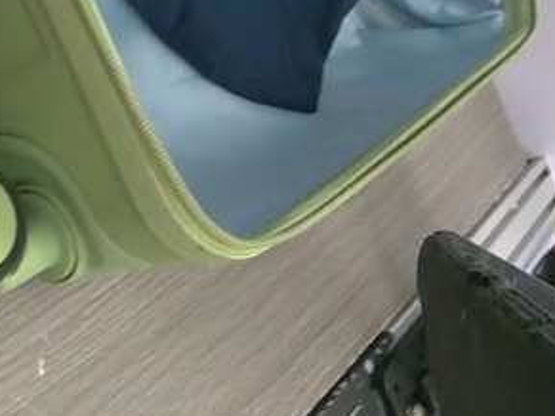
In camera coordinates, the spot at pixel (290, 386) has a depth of 49.1 cm.
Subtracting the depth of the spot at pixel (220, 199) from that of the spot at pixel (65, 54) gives -11.9 cm.
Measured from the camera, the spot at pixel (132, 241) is 30.1 cm away.
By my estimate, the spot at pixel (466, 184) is 72.7 cm from the camera.
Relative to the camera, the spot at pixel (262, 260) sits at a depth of 49.4 cm.
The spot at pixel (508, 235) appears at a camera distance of 76.2 cm.
